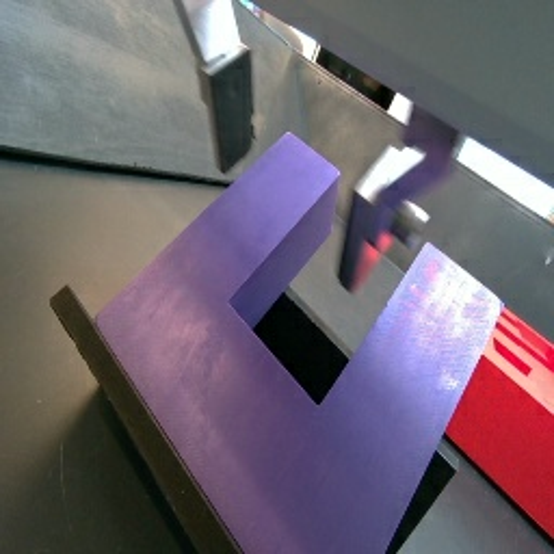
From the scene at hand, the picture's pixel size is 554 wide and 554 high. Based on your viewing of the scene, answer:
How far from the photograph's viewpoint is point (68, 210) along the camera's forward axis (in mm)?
208

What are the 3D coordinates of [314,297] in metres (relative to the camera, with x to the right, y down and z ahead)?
(0.039, 0.014, 0.299)

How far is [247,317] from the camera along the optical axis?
0.189 m

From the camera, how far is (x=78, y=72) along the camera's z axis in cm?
25.4

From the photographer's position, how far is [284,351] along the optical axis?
0.503 feet

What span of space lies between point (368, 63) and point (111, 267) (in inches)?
6.14

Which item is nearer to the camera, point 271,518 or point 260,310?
point 271,518

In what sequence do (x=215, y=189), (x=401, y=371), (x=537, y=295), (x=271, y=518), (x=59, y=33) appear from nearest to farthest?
1. (x=271, y=518)
2. (x=401, y=371)
3. (x=59, y=33)
4. (x=215, y=189)
5. (x=537, y=295)

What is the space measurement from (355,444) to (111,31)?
1.025ft

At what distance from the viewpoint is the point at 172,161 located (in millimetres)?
320

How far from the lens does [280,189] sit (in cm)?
19.4

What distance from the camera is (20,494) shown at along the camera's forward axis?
0.321 ft

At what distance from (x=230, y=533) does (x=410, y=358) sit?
10.0 centimetres

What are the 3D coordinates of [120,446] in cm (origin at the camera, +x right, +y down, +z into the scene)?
(-5.5, 4.6, 12.2)

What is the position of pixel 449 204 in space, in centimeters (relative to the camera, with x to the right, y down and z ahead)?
(26.8, -8.1, 50.5)

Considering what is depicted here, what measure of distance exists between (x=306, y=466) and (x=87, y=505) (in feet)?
0.229

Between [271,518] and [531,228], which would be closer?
[271,518]

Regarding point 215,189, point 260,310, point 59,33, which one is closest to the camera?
point 260,310

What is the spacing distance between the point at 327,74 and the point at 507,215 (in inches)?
13.04

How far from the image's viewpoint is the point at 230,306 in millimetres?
164

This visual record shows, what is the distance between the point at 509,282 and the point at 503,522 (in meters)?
0.343

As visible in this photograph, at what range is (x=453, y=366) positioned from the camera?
13.0 cm

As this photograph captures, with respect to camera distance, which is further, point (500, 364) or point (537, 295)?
point (537, 295)
